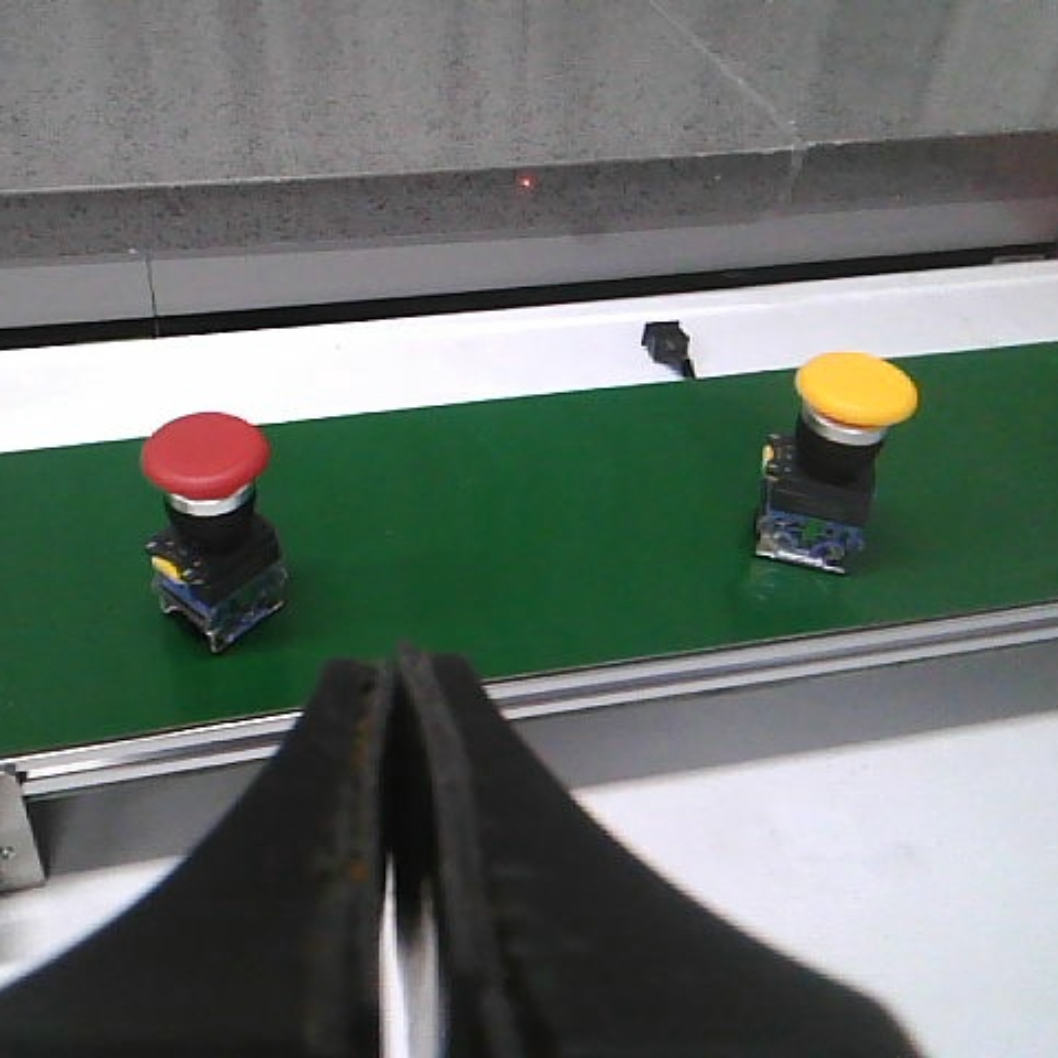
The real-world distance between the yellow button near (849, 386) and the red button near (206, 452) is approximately 22.0 cm.
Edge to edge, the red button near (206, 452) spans 3.8 cm.
